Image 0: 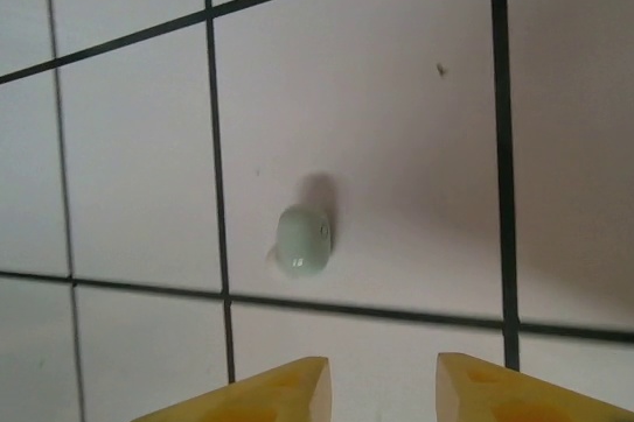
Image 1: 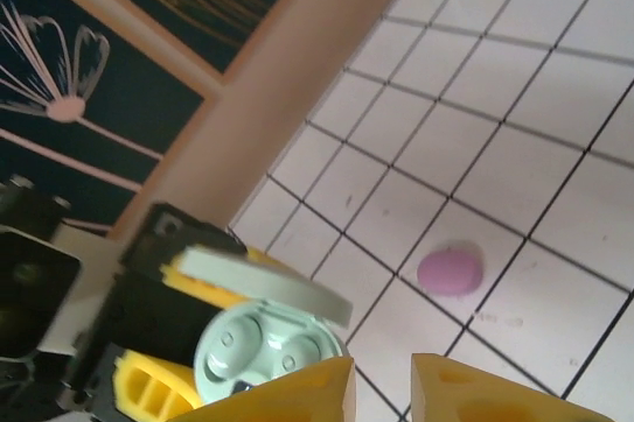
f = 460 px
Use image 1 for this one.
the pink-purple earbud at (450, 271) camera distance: 44 centimetres
